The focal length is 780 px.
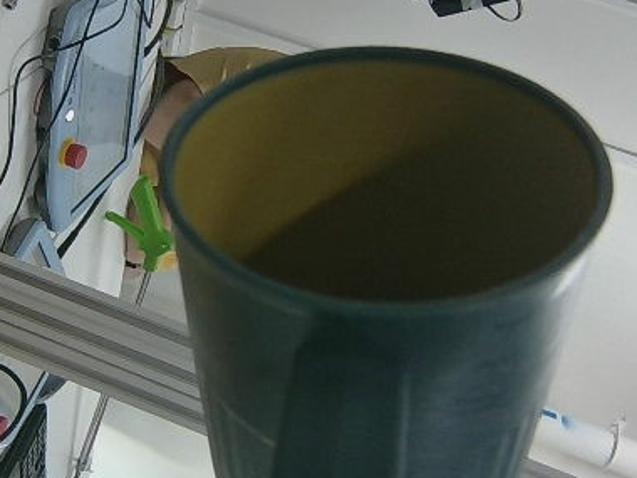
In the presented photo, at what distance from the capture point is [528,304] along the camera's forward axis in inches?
4.72

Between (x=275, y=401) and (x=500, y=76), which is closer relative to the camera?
(x=275, y=401)

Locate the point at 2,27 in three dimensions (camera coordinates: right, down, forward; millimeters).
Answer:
(-299, -200, 710)

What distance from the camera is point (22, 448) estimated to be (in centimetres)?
112.9

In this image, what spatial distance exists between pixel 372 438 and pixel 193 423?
0.42 metres

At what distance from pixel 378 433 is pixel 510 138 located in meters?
0.07

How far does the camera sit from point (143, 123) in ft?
3.99

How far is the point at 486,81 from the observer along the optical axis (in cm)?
15.9

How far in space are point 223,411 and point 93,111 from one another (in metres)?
0.84

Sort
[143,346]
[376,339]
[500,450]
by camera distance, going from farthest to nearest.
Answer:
1. [143,346]
2. [500,450]
3. [376,339]

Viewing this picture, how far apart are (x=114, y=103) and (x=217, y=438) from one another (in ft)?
2.93

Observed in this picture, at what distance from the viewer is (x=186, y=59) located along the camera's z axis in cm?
135.2

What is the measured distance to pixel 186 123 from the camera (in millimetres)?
149

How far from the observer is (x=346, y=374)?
114mm

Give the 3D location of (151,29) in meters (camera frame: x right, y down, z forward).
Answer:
(-0.235, -0.295, 1.069)

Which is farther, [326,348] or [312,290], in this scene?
[312,290]

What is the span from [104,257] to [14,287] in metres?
0.81

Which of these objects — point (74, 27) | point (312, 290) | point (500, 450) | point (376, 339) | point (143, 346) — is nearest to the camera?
point (376, 339)

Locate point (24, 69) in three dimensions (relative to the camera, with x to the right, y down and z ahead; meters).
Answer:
(-0.304, -0.175, 0.780)

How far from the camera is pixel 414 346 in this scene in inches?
4.57

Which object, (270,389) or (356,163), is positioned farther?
(356,163)

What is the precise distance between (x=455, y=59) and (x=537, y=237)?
0.130 feet

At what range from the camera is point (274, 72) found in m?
0.16
